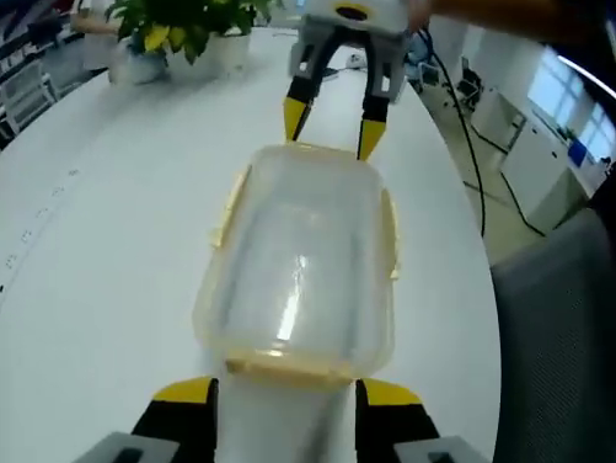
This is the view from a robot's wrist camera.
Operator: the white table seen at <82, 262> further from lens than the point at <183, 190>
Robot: no
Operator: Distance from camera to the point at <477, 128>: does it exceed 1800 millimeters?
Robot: yes
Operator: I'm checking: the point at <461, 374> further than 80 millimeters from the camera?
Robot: yes
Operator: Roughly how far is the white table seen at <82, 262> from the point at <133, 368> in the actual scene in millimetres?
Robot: 130 millimeters
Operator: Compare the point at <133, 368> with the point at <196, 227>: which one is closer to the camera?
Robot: the point at <133, 368>
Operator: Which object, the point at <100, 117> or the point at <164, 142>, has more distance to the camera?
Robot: the point at <100, 117>
